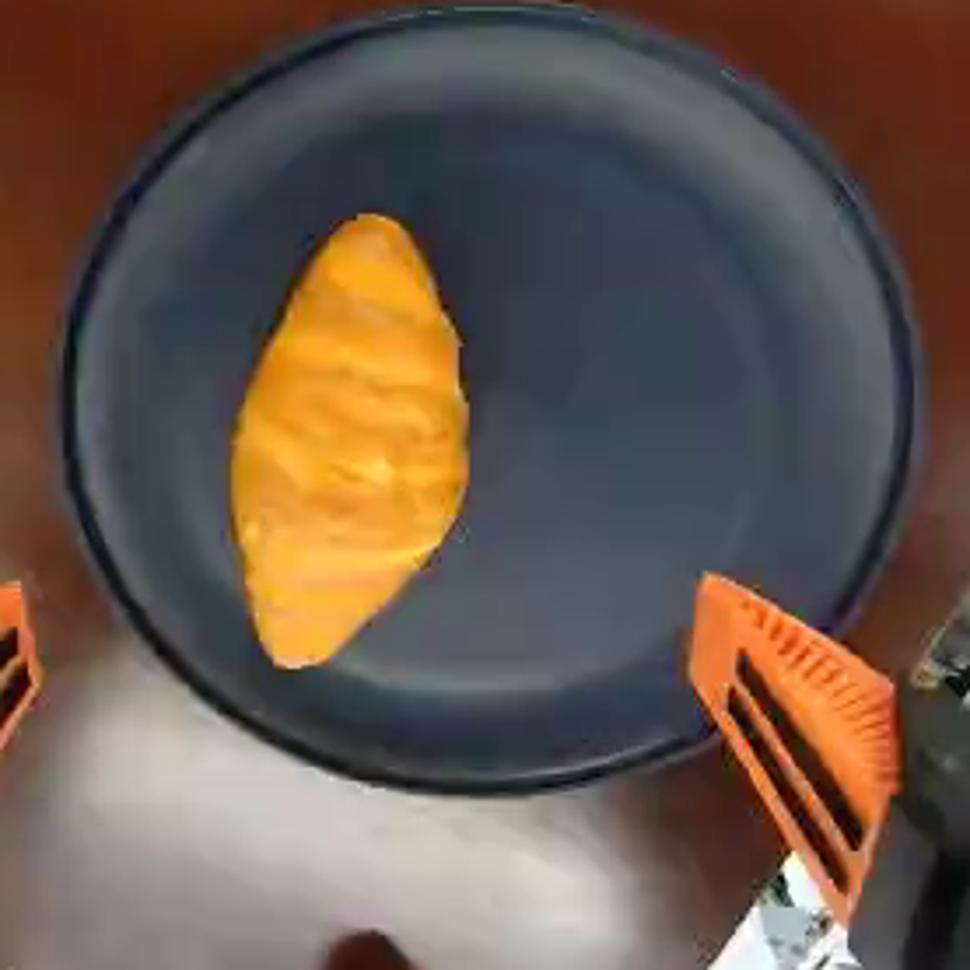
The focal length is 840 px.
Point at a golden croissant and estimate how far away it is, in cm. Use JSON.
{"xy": [348, 470], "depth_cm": 22.4}
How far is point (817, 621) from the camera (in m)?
0.262
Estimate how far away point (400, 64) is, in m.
0.221
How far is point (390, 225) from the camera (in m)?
0.227
